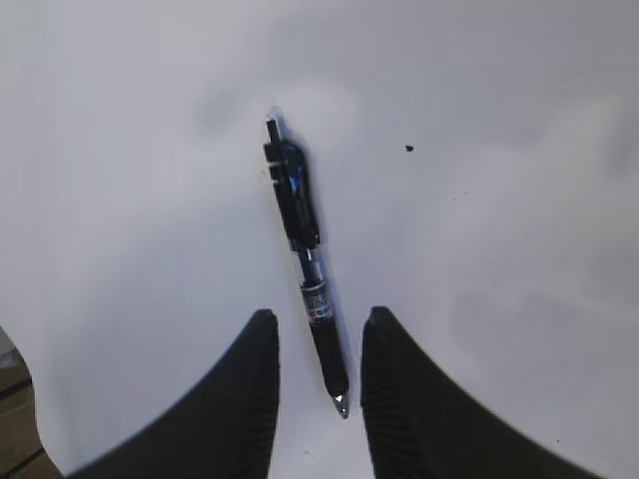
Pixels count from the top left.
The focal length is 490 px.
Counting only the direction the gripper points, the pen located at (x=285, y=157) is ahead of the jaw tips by 10 centimeters.
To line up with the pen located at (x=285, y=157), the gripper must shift left.
